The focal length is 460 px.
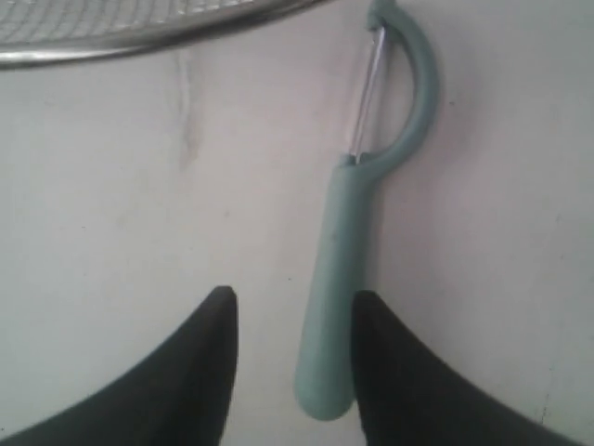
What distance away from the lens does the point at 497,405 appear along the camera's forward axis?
0.068 m

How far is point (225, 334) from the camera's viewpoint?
9.5 cm

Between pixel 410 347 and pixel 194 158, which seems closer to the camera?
pixel 410 347

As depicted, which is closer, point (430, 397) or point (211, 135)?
point (430, 397)

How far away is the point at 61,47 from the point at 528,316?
0.188 metres

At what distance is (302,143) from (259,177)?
0.072 ft

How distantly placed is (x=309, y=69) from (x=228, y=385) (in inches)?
4.89

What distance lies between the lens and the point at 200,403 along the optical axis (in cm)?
7.5

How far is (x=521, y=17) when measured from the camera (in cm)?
18.1

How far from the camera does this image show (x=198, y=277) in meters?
0.184

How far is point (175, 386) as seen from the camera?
0.075 metres

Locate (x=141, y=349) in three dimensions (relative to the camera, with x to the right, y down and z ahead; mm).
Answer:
(-62, 59, 186)

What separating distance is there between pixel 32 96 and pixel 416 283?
16.9 cm

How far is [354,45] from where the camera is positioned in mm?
181

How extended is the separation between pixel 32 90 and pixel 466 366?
204mm

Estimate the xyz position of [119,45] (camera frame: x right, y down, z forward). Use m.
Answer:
(-0.043, -0.039, 0.113)

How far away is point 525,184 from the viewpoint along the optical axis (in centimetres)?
18.4

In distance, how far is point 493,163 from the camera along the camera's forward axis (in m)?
0.183

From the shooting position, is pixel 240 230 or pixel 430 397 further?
pixel 240 230

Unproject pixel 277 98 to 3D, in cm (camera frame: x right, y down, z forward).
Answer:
(-0.7, -4.2, 18.1)

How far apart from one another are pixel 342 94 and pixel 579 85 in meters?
0.093
